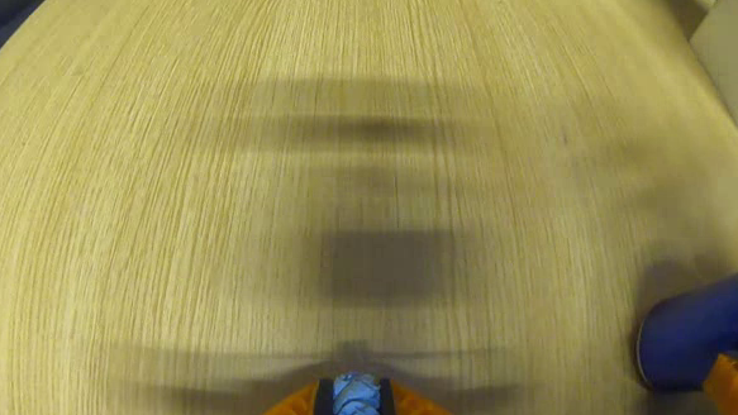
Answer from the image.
i need the depth for the spot at column 261, row 152
Use cm. -> 21 cm
i need the depth for the spot at column 360, row 396
Use cm. -> 11 cm
i need the depth for the spot at column 632, row 313
Use cm. -> 19 cm
i need the depth for the spot at column 286, row 244
Use cm. -> 19 cm
i need the depth for the spot at column 657, row 127
Use cm. -> 25 cm
